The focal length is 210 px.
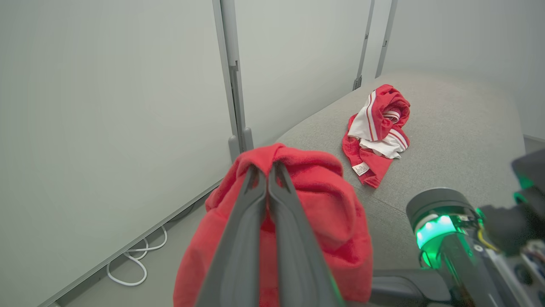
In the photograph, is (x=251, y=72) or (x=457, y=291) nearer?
(x=457, y=291)

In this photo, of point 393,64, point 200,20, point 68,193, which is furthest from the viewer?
point 393,64

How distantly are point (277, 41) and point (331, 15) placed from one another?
39.3 centimetres

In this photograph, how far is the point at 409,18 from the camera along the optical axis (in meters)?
1.117

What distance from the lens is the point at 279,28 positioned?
757 millimetres

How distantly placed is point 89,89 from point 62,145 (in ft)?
0.432

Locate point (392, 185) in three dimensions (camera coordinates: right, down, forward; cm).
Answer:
(23.1, 6.2, 40.2)

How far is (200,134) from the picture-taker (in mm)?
679

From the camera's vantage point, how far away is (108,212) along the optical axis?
545 mm

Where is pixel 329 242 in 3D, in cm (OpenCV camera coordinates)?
(2.5, 3.9, 9.2)

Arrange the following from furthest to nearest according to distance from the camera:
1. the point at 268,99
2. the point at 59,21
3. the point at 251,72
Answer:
the point at 268,99, the point at 251,72, the point at 59,21

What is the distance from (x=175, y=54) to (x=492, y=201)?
74.4 cm

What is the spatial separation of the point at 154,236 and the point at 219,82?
57.7 centimetres

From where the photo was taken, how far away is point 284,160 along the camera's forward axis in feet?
0.313

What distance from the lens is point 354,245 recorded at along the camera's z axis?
95 millimetres

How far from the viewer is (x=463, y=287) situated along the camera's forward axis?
0.329ft

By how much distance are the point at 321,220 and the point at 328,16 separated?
111.6 cm

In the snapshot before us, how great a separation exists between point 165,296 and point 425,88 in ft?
3.577

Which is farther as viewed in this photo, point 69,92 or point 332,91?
point 332,91

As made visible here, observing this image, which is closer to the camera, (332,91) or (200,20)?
(200,20)

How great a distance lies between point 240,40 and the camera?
655 mm

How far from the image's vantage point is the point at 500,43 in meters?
0.917

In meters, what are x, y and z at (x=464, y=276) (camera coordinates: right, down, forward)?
(0.098, 0.063, 0.103)
